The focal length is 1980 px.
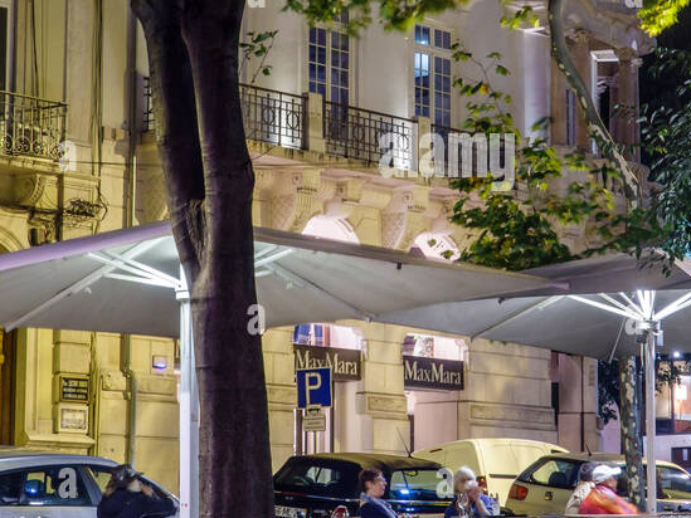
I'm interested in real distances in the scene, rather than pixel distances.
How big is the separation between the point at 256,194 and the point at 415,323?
14.2m

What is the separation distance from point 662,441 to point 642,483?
75.9ft

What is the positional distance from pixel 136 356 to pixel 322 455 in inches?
240

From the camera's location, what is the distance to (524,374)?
134 ft

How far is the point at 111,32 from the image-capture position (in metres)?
32.5

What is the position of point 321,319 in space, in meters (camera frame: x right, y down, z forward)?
(-0.21, 0.54, 17.75)

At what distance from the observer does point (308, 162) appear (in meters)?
34.5

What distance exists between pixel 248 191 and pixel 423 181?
24309mm

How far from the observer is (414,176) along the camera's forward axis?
37.1m

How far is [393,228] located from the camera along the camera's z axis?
121 ft

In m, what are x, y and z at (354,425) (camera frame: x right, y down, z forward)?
(0.17, 3.05, 36.43)

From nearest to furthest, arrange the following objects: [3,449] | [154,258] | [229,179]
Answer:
[229,179] < [154,258] < [3,449]

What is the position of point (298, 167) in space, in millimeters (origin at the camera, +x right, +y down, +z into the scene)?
(-804, -1581, 34372)

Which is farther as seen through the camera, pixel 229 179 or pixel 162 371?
pixel 162 371

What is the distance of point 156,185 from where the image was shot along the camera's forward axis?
3246 centimetres

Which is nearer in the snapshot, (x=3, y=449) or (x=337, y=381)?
(x=3, y=449)

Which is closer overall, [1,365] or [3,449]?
[3,449]

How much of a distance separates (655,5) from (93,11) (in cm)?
944

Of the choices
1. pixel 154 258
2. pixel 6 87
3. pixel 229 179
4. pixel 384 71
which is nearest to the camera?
pixel 229 179

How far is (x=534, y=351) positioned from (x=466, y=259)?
40.0 feet

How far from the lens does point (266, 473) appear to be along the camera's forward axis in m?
12.9

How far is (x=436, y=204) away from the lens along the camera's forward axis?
124 feet

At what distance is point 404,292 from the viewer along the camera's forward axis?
17.0 meters
